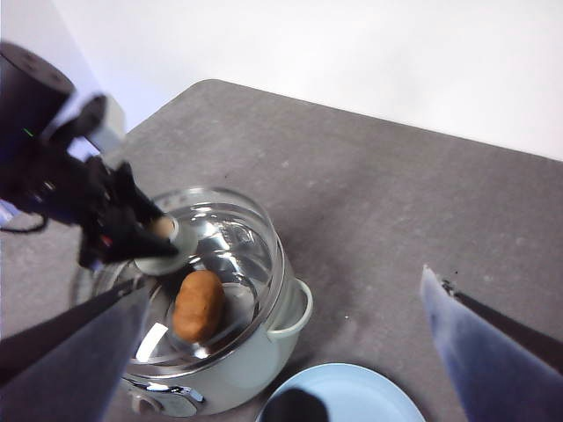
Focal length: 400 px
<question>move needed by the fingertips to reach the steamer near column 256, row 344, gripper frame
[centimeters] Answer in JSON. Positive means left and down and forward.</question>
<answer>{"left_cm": 3.3, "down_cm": 21.1, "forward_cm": 22.3}</answer>
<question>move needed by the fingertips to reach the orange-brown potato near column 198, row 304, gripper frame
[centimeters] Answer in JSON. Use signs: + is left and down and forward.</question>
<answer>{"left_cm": 10.7, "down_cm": 20.6, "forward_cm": 28.8}</answer>
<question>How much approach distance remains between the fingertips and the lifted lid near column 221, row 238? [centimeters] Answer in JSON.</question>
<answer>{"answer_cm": 37.8}</answer>
